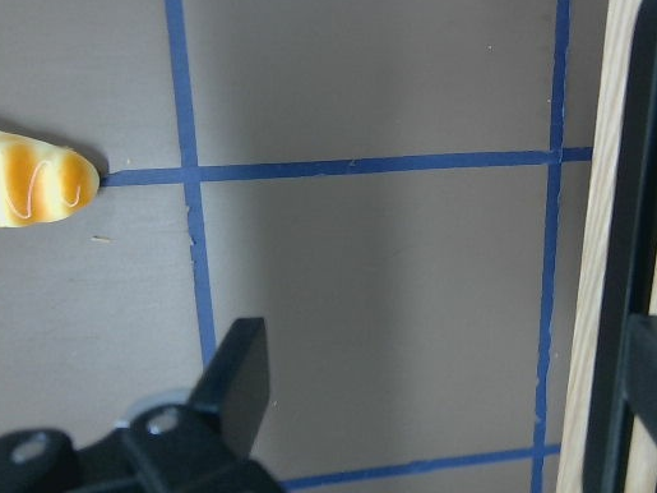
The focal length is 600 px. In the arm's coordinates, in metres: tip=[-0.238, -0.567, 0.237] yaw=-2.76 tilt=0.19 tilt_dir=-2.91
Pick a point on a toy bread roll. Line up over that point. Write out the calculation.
Toy bread roll: pixel (37, 180)
Spot straight below the gripper: (362, 162)
Gap right in the picture ≈ -0.183 m
Gap up in the picture ≈ 0.003 m
Picture right, in the arm's axes = (cos(yaw), sin(yaw)) = (cos(-2.76), sin(-2.76)) = (-0.928, -0.372)
Picture up, in the arm's axes = (-sin(yaw), cos(yaw)) = (0.372, -0.928)
Move = gap right × picture right + gap up × picture up = -0.183 × (-0.928, -0.372) + 0.003 × (0.372, -0.928) = (0.171, 0.065) m
New position = tip + move = (-0.238, -0.567) + (0.171, 0.065) = (-0.067, -0.502) m
Length of the move = √(0.171² + 0.065²) = 0.183 m
Lined up before the move (within 0.02 m)? 0.183 ≥ 0.02, so no
